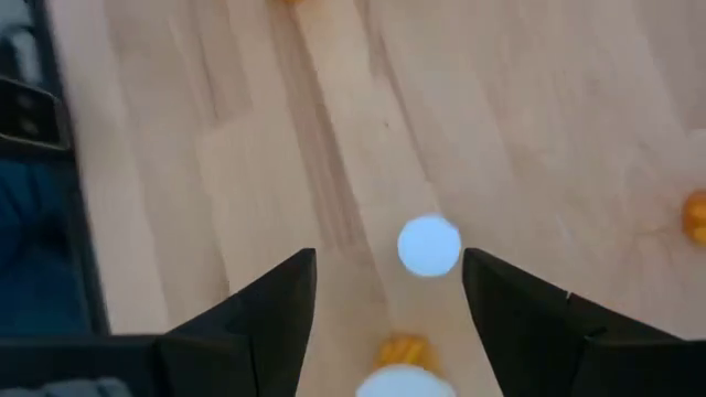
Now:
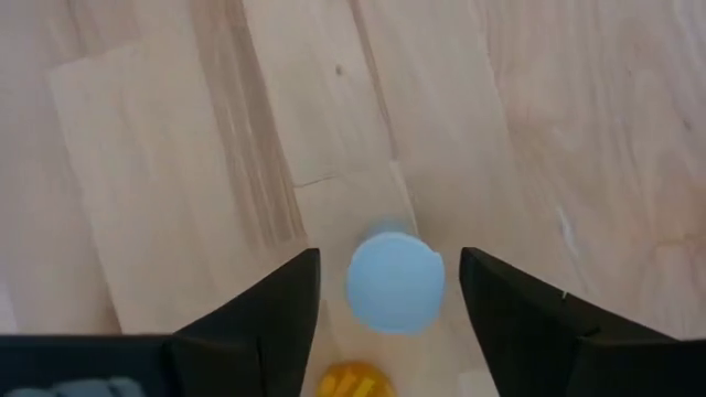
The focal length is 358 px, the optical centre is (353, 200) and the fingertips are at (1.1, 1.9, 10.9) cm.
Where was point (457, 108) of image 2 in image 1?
[470, 144]
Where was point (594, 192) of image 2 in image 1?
[580, 200]
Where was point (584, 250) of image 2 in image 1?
[579, 245]
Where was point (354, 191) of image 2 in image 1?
[400, 207]
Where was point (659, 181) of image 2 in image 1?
[629, 189]
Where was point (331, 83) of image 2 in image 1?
[381, 133]
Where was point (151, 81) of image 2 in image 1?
[261, 137]
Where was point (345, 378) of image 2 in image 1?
[399, 344]
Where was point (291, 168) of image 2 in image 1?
[355, 193]
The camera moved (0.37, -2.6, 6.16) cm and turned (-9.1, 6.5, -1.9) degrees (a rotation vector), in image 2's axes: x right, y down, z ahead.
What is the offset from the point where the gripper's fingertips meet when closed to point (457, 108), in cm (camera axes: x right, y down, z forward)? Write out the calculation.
Match in image 1: (470, 144)
Lens distortion: small
With the camera's turn undone = (470, 144) rotated by (9.1, -6.5, 1.9) degrees = (433, 90)
Disparity in x = 433 - 457 = -24 px
Pixels from centre = 433 - 353 = 80 px
Depth = (focal length * move right - pixels from centre * move ahead) / disparity = (358 * 0.37 - 80 * 6.16) / (-24) = (132.46 - 492.8) / (-24) = -360.34 / (-24) = 15.0 cm
Right of the camera = (x - centre x) * depth / focal length = (457 - 353) * 15.0 / 358 = 4.4 cm
Down from the camera = (y - centre y) * depth / focal length = (108 - 200) * 15.0 / 358 = -3.9 cm
From the fingertips = (right, down, depth) - fingertips = (4.4, -3.9, 15.0) - (1.1, 1.9, 10.9) = (3.3, -5.8, 4.1) cm
Is that point where the fingertips would close? no
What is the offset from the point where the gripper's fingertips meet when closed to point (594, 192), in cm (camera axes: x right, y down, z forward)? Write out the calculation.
Match in image 1: (580, 200)
Lens distortion: small
With the camera's turn undone = (580, 200) rotated by (9.1, -6.5, 1.9) degrees = (529, 151)
Disparity in x = 529 - 594 = -65 px
Pixels from centre = 529 - 353 = 176 px
Depth = (focal length * move right - pixels from centre * move ahead) / disparity = (358 * 0.37 - 176 * 6.16) / (-65) = (132.46 - 1084.16) / (-65) = -951.7 / (-65) = 14.6 cm
Right of the camera = (x - centre x) * depth / focal length = (594 - 353) * 14.6 / 358 = 9.8 cm
Down from the camera = (y - centre y) * depth / focal length = (192 - 200) * 14.6 / 358 = -0.3 cm
From the fingertips = (right, down, depth) - fingertips = (9.8, -0.3, 14.6) - (1.1, 1.9, 10.9) = (8.7, -2.2, 3.7) cm
Is that point where the fingertips would close? no
